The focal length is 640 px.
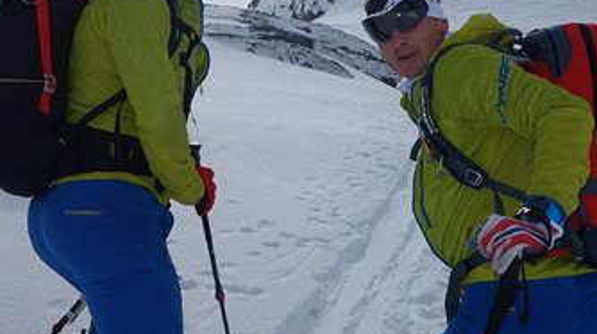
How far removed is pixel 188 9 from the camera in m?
2.64

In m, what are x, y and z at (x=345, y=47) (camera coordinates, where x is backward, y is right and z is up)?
(-26.93, 2.01, 5.07)

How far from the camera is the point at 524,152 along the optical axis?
2.22m

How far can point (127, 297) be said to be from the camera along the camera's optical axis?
233 centimetres

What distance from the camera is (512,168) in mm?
2222

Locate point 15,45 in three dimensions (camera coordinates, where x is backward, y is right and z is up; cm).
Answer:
(-230, -102, 44)

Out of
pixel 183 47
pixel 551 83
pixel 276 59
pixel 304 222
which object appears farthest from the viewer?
pixel 276 59

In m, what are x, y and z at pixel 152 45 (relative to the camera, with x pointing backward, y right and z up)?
(-2.33, -0.53, 0.44)

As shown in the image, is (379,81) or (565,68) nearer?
(565,68)

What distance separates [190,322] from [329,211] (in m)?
3.25

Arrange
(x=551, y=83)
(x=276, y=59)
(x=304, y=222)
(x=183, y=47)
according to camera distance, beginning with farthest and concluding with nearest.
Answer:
(x=276, y=59) → (x=304, y=222) → (x=183, y=47) → (x=551, y=83)

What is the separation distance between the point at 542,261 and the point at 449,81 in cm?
68

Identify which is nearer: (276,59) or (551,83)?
(551,83)

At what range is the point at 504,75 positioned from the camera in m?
2.08

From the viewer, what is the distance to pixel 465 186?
7.57ft

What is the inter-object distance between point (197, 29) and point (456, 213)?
1285 mm

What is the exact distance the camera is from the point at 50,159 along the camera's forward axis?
7.80 feet

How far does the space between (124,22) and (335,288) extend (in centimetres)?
381

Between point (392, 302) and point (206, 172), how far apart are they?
3073 millimetres

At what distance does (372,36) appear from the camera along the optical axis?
2.63 meters

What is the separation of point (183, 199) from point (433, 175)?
3.27 feet

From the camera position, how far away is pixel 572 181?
77.0 inches

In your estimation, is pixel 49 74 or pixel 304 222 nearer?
pixel 49 74
